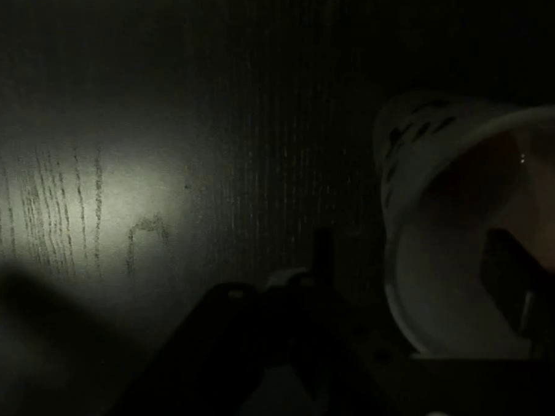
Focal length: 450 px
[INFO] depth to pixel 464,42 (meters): 0.277
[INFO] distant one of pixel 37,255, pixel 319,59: pixel 37,255
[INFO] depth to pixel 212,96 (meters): 0.299
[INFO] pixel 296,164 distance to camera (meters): 0.315
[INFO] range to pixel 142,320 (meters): 0.371
